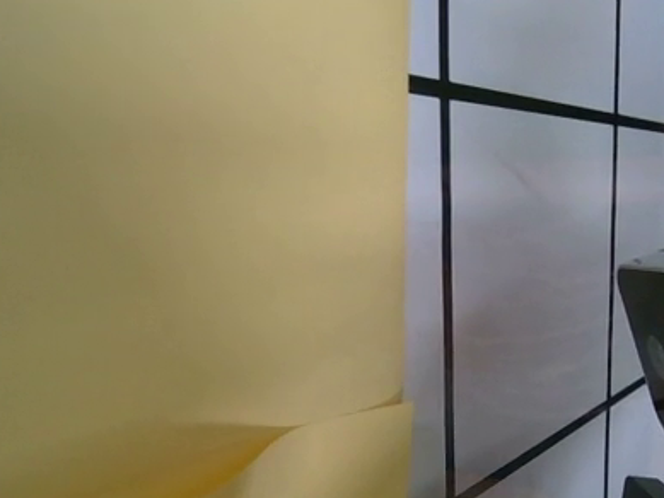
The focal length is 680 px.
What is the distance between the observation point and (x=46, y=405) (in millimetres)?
93

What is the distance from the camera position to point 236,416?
115mm

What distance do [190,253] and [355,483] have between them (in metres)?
0.061

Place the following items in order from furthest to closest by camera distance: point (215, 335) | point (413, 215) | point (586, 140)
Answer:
point (586, 140) > point (413, 215) > point (215, 335)

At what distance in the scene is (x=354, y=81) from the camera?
0.434ft

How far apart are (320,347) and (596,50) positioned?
0.144m

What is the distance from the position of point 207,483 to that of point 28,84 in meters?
0.064

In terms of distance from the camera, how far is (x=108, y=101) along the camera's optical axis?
98 mm

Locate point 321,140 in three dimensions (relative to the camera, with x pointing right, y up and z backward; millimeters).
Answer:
(-2, 20, -127)

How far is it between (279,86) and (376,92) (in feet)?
0.082

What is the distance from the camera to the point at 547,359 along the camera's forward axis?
0.195m

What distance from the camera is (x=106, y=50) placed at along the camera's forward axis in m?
0.098

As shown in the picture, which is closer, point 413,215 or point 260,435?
point 260,435

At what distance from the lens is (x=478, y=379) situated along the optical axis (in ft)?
0.552

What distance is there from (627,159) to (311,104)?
0.499 feet

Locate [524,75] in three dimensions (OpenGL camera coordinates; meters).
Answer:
(0.051, 0.046, -0.179)

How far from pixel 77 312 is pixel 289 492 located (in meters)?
0.053

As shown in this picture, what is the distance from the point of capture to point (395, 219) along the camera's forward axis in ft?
0.468

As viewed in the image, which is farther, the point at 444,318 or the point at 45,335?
the point at 444,318

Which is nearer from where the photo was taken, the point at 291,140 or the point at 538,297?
the point at 291,140

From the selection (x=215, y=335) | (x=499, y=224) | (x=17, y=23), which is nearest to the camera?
(x=17, y=23)

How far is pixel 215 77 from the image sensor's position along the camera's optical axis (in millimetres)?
110

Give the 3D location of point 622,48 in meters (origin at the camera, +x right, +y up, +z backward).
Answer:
(0.098, 0.068, -0.224)
